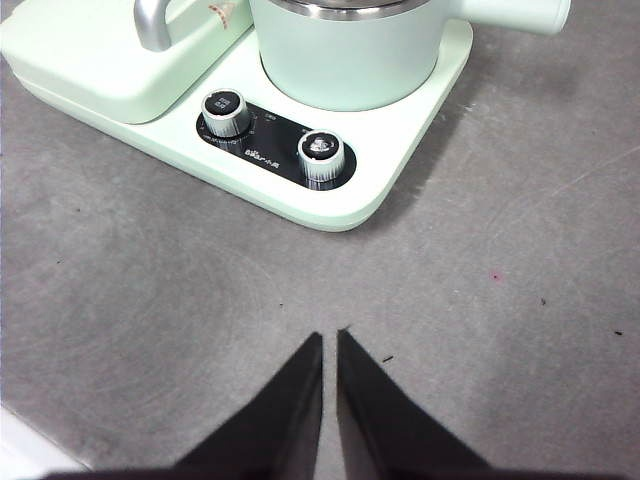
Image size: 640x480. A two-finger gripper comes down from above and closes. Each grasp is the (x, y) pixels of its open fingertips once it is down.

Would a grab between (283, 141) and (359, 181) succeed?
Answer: Yes

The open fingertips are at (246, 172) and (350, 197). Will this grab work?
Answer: No

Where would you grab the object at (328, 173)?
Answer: [[284, 161], [358, 158]]

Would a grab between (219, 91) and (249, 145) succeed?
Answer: Yes

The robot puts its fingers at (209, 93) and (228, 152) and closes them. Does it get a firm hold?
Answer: Yes

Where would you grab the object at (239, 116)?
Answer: [[195, 96], [267, 140]]

